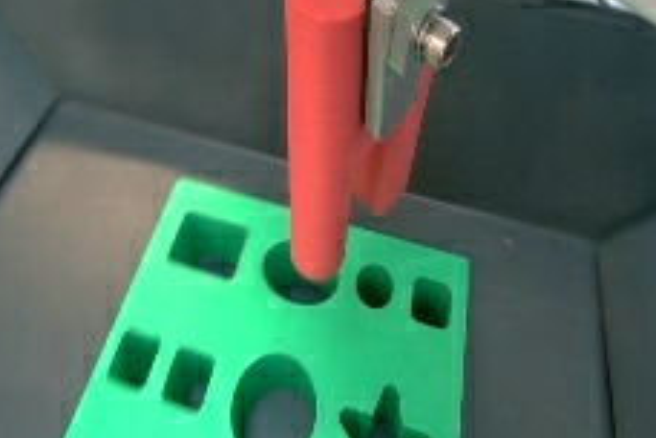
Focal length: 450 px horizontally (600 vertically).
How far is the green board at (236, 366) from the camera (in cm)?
28.6
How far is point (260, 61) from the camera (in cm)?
38.8
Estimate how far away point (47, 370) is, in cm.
33.2
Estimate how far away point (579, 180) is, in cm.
36.0
